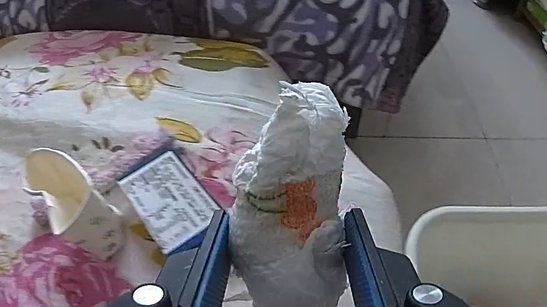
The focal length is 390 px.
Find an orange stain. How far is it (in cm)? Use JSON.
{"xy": [297, 227], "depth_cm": 10.4}
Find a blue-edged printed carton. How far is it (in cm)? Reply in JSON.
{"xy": [168, 193], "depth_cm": 28.5}
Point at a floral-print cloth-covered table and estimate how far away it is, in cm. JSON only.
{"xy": [29, 282], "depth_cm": 23.9}
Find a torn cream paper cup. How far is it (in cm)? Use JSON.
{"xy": [73, 202], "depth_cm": 21.2}
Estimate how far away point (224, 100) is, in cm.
38.6
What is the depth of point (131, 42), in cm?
45.9
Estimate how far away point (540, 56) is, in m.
0.936
